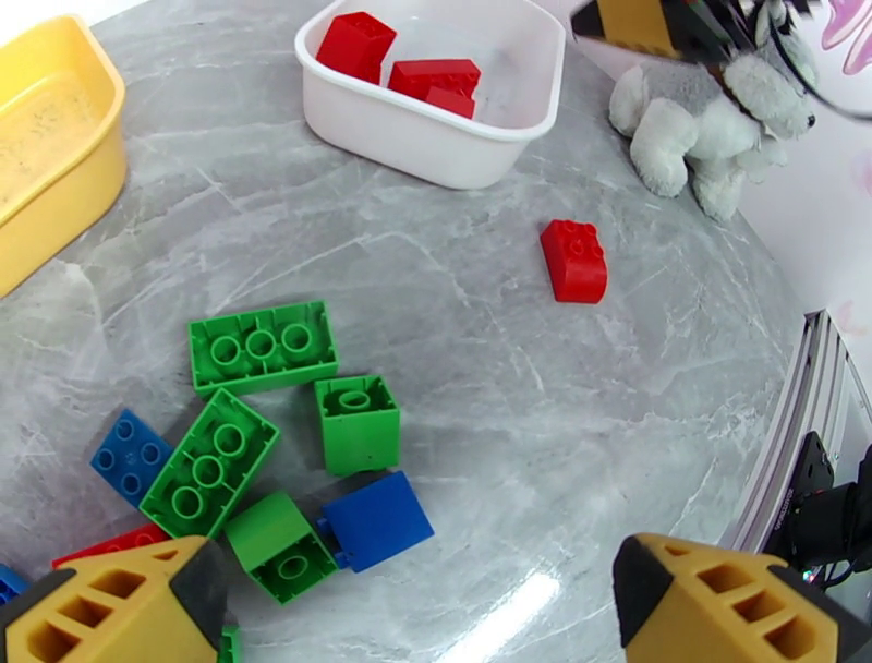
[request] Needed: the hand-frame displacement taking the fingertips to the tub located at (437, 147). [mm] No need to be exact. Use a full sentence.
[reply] For the jaws to reach the tub, they need to travel 7 mm right, 70 mm up and 199 mm forward.
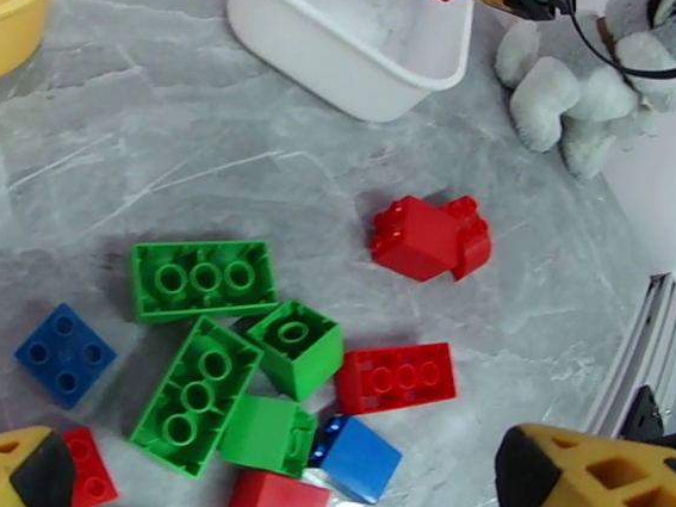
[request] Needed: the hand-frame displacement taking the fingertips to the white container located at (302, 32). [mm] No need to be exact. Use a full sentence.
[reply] For the jaws to reach the white container, they need to travel 7 mm right, 50 mm up and 229 mm forward.
